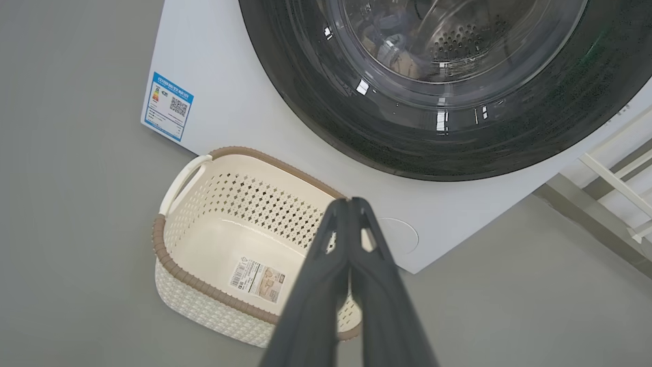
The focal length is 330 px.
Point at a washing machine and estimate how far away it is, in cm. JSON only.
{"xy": [418, 49], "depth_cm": 44.1}
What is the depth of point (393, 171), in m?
0.472
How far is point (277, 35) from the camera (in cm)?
39.4
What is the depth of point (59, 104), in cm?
51.5
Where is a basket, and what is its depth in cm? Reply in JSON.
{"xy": [242, 208], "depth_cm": 54.1}
